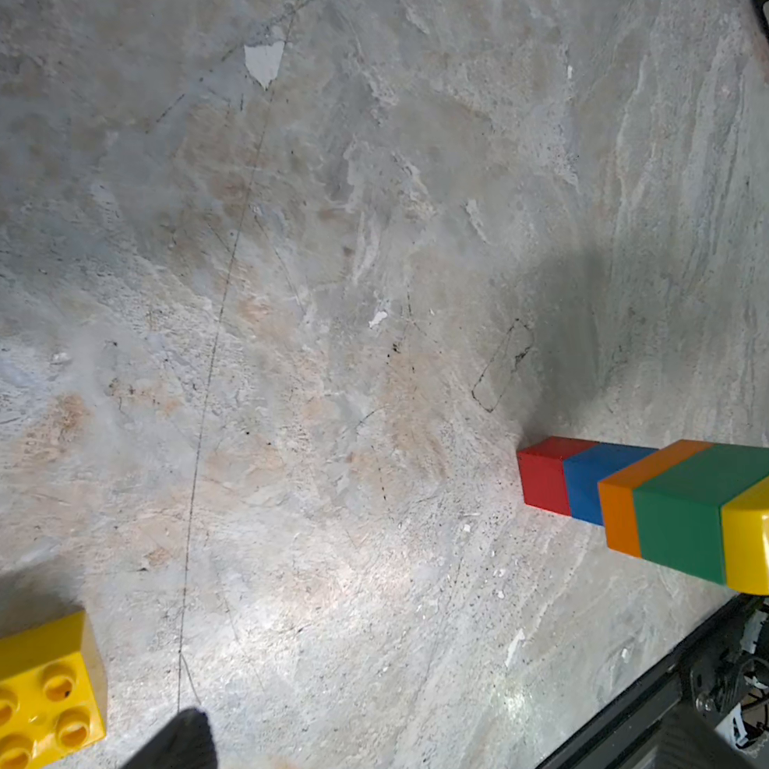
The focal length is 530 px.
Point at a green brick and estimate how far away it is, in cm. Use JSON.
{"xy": [680, 502], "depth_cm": 20.9}
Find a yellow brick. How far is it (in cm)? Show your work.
Position in the image: (36, 690)
Edge pixels: (16, 634), (60, 758)
Apparent size = sqrt((60 - 16)^2 + (758 - 634)^2) = 132 px
True size ≈ 4.4 cm
Depth = focal length * true size / apparent size = 530 * 4.4 / 132 = 17.7 cm
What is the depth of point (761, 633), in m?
0.45
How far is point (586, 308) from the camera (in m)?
0.34
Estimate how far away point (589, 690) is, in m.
0.37
